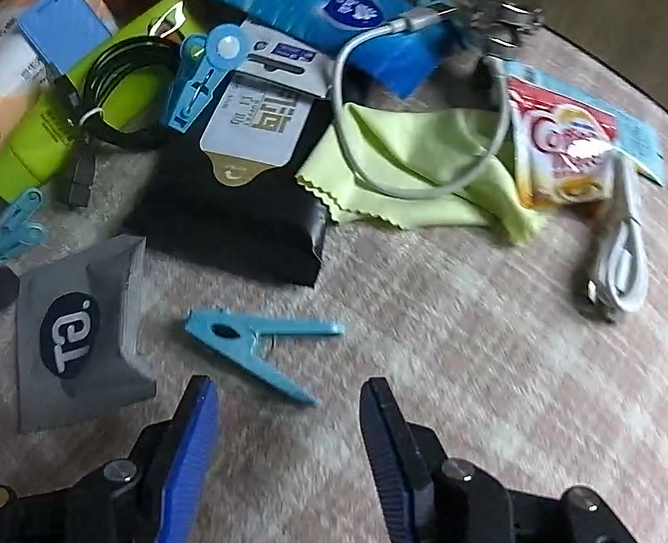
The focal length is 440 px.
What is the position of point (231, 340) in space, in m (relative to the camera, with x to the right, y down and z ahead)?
(-0.034, 0.023, 0.145)

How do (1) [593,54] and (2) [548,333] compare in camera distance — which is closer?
(2) [548,333]

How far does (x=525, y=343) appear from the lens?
0.501 ft

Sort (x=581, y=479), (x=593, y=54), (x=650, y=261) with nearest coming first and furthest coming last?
(x=581, y=479)
(x=650, y=261)
(x=593, y=54)

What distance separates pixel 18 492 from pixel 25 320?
7.9 centimetres

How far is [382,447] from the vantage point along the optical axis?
0.094 meters

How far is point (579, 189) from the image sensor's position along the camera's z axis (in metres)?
0.156

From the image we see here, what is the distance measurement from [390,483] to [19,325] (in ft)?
0.561

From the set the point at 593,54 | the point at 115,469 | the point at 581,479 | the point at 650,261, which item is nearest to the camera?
the point at 115,469

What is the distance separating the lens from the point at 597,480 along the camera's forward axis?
5.29 inches

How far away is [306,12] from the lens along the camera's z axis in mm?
173

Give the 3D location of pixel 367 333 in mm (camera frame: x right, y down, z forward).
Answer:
(12, 22, 156)

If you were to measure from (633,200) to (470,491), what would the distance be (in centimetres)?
14.5

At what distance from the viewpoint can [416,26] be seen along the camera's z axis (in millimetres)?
171

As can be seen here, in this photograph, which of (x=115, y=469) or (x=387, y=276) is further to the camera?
(x=387, y=276)

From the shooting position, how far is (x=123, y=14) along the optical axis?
0.620 ft

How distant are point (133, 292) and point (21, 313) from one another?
0.206ft

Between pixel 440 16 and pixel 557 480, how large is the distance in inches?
7.84

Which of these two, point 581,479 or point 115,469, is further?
point 581,479

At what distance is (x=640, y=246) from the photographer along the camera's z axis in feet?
0.480

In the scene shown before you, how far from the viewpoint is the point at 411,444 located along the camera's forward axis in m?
0.087

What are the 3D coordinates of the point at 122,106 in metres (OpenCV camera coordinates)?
(-0.098, -0.078, 0.179)

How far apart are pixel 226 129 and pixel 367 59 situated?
0.065 m
